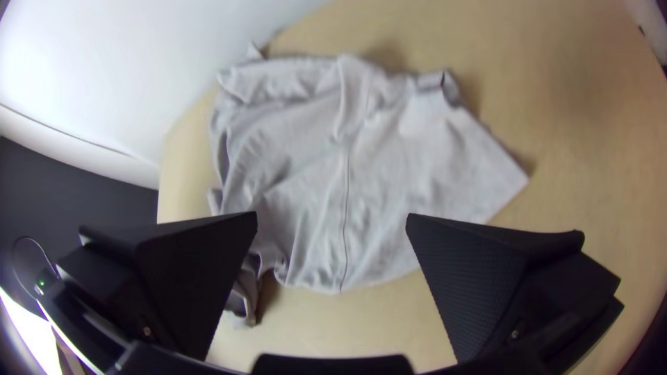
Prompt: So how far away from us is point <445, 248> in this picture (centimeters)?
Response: 7.4 cm

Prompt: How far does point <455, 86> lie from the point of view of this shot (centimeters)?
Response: 21.2 cm

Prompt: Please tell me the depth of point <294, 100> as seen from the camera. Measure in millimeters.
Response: 344 mm

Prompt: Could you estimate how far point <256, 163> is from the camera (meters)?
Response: 0.338 m

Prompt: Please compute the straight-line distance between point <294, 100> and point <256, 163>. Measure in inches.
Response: 4.3 in

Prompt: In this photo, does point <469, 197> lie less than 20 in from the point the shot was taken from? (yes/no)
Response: yes

